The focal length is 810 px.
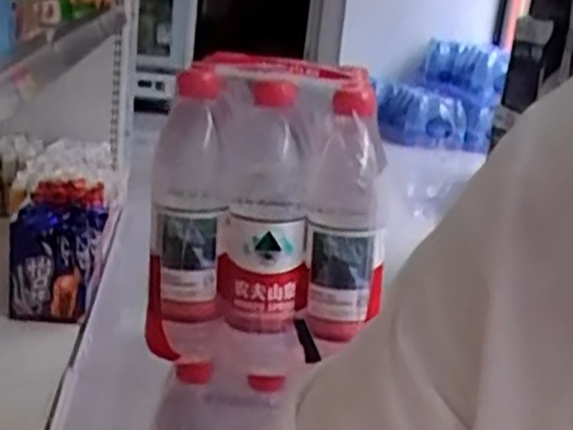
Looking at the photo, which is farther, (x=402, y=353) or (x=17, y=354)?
(x=17, y=354)

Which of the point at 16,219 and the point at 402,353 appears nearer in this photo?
the point at 402,353

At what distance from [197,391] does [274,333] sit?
0.087 meters

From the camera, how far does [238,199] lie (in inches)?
23.60

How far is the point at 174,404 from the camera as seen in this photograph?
646 millimetres

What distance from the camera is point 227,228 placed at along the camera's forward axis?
601mm

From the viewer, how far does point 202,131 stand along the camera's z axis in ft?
2.051

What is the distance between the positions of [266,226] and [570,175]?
0.339 m

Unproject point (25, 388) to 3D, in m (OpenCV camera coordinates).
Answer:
(-0.455, 0.303, 1.416)

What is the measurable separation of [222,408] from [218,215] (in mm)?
161

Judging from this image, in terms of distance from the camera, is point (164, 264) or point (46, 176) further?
point (46, 176)

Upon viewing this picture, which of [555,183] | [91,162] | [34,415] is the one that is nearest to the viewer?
[555,183]

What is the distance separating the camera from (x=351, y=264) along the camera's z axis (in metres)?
0.593

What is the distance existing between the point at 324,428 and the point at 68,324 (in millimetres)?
1167

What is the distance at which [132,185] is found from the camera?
200.9 centimetres

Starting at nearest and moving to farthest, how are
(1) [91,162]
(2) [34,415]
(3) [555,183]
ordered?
(3) [555,183] < (2) [34,415] < (1) [91,162]

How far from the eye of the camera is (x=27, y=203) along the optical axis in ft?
4.538

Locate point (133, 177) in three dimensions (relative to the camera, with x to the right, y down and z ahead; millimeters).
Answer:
(-393, -96, 2083)

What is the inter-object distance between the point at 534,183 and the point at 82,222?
1.160 metres

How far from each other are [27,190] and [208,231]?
0.922 meters

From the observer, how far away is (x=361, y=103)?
0.588 meters

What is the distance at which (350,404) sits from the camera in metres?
0.310

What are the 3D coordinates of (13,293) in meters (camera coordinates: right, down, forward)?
(-0.433, 0.125, 1.287)
